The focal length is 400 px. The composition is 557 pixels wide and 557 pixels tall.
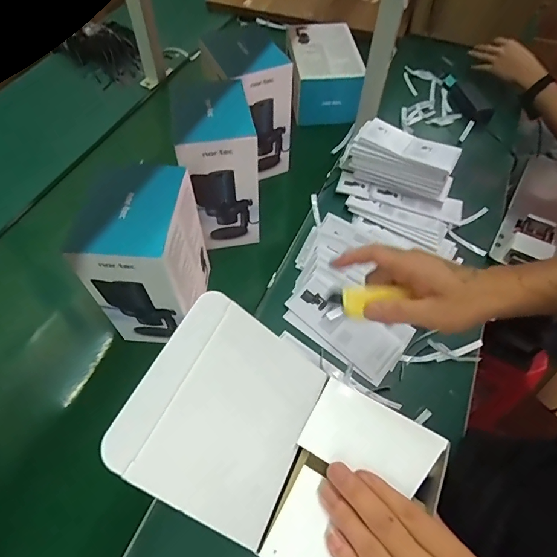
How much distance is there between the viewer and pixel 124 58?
3.406ft

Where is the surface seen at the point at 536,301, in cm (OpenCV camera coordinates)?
(21.5, 1.9, 33.3)

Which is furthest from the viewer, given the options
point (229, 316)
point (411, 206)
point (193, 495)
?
point (411, 206)

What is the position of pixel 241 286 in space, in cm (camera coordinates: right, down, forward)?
(-8.4, 1.7, 90.6)

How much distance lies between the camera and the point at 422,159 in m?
0.751

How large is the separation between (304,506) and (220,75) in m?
0.639

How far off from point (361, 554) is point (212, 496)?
0.111 meters

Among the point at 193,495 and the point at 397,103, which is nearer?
the point at 193,495

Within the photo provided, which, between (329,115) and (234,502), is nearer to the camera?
(234,502)

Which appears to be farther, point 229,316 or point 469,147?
point 469,147

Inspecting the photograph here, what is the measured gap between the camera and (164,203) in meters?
0.479

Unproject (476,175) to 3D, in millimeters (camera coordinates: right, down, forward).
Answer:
(405, -210, 816)

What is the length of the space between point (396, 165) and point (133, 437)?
686mm

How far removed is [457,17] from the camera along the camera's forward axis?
1049 mm

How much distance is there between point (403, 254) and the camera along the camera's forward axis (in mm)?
353

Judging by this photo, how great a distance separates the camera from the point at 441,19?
109.0 centimetres

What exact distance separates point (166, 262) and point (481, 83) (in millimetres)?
935

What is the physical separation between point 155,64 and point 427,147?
0.669 meters

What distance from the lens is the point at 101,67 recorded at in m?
1.024

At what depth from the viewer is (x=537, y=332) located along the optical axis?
1.245 ft

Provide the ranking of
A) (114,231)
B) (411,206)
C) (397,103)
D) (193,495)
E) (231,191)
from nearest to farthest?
(193,495) < (114,231) < (231,191) < (411,206) < (397,103)

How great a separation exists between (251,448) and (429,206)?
626 mm

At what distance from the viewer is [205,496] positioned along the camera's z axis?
0.284m
